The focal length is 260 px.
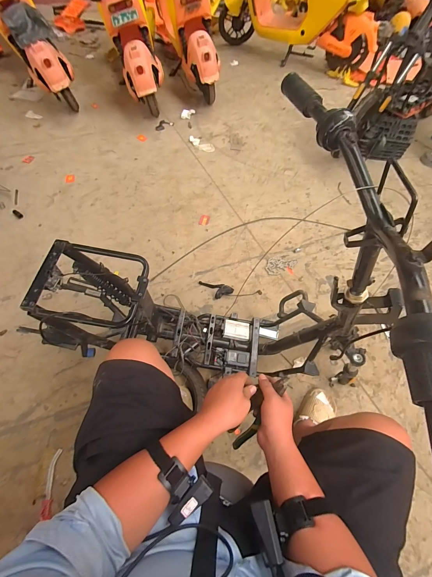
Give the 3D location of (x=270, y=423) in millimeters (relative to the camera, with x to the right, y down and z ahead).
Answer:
(98, 242, 459)

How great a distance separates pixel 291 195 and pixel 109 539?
160.3 centimetres

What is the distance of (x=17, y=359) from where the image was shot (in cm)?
98.4

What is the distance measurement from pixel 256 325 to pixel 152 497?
722 millimetres

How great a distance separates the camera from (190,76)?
200.3 cm

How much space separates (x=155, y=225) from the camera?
1406 millimetres

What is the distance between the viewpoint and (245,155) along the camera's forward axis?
5.655 ft

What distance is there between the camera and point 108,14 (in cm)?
156.9

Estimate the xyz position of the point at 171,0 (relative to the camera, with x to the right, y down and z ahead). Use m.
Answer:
(-0.295, -1.916, 1.704)

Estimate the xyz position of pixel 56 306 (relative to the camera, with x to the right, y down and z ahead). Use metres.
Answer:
(-0.672, 0.075, 1.076)

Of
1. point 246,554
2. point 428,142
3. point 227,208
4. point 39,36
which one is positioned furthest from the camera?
point 428,142

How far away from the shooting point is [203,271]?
1.256m

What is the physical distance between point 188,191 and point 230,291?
0.723 m

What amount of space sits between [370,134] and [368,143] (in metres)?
0.051

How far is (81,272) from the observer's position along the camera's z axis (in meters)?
0.812

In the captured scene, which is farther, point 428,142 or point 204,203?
point 428,142

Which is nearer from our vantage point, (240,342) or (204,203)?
(240,342)

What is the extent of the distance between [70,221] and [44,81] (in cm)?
114.2

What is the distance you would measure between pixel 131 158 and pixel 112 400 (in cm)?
165.9

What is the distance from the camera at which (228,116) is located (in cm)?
195.5

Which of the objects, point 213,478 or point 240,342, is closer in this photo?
point 213,478

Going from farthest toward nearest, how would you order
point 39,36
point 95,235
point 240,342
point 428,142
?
point 428,142, point 39,36, point 95,235, point 240,342

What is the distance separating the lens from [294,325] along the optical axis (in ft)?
3.709
